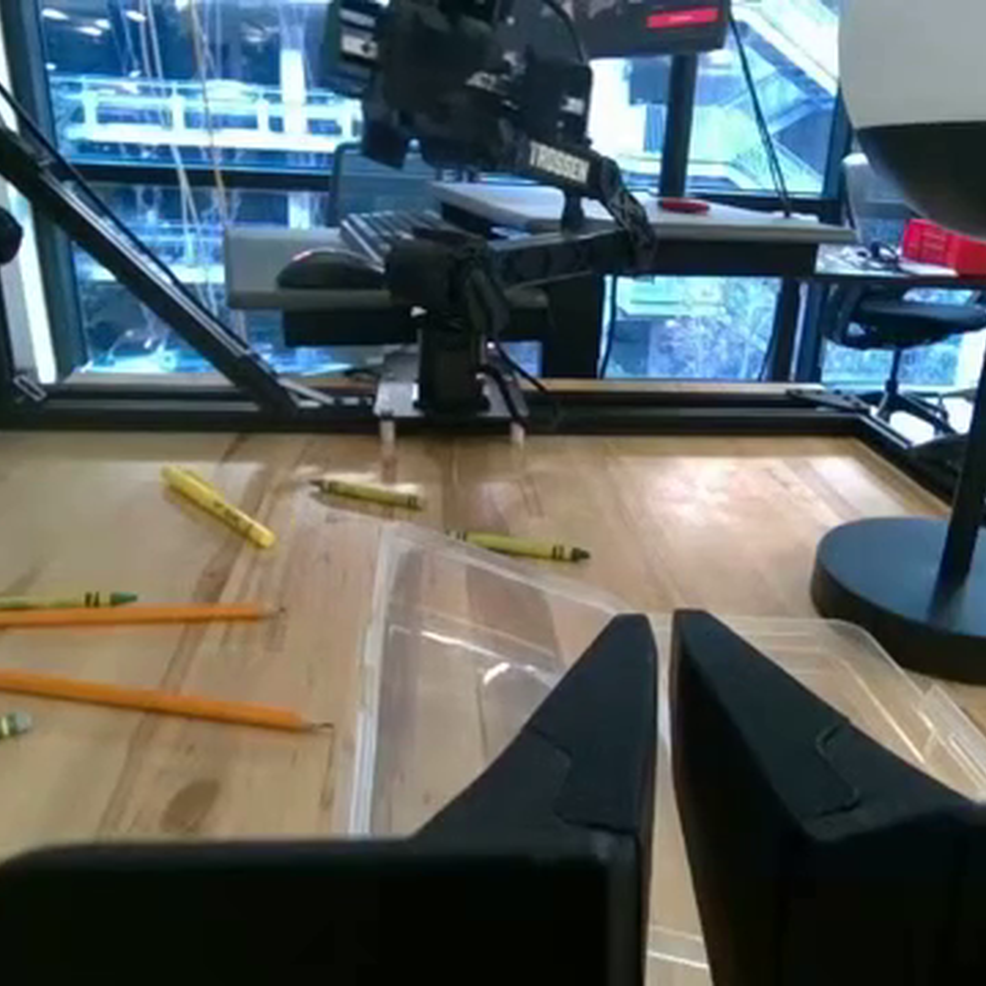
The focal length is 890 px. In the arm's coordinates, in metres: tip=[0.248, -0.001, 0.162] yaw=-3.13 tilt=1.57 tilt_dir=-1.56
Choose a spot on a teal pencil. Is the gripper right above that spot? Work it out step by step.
Teal pencil: pixel (1, 727)
Where the gripper would land: below the picture
Error right in the picture ≈ -0.238 m
Error up in the picture ≈ 0.209 m
Picture right, in the arm's axes = (cos(yaw), sin(yaw)) = (cos(-3.13), sin(-3.13)) = (-1.000, -0.012)
Picture up, in the arm's axes = (-sin(yaw), cos(yaw)) = (0.012, -1.000)
Move = error right × picture right + error up × picture up = -0.238 × (-1.000, -0.012) + 0.209 × (0.012, -1.000) = (0.241, -0.206) m
New position = tip + move = (0.248, -0.001) + (0.241, -0.206) = (0.489, -0.207) m
Distance to move = √(0.241² + (-0.206)²) = 0.317 m
Lined up (within 0.02 m)? 0.317 ≥ 0.02, so no
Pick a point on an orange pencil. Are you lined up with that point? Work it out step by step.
Orange pencil: pixel (245, 713)
Where the gripper would land: below the picture
Error right in the picture ≈ -0.145 m
Error up in the picture ≈ 0.228 m
Picture right, in the arm's axes = (cos(yaw), sin(yaw)) = (cos(-3.13), sin(-3.13)) = (-1.000, -0.012)
Picture up, in the arm's axes = (-sin(yaw), cos(yaw)) = (0.012, -1.000)
Move = error right × picture right + error up × picture up = -0.145 × (-1.000, -0.012) + 0.228 × (0.012, -1.000) = (0.148, -0.226) m
New position = tip + move = (0.248, -0.001) + (0.148, -0.226) = (0.396, -0.227) m
Distance to move = √(0.148² + (-0.226)²) = 0.270 m
Lined up (within 0.02 m)? 0.270 ≥ 0.02, so no
